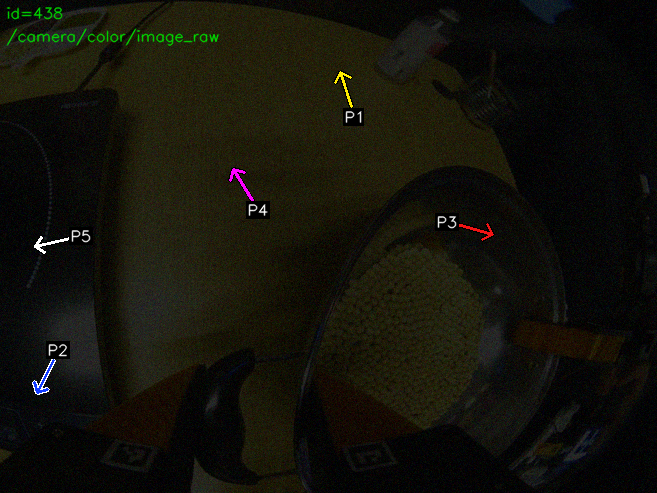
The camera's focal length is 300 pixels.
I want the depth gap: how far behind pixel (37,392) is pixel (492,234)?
~0.133 metres.

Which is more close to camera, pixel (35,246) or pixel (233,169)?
Pixel (35,246).

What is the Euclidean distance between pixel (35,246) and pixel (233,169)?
~0.179 metres.

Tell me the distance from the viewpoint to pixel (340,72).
~0.349 metres.

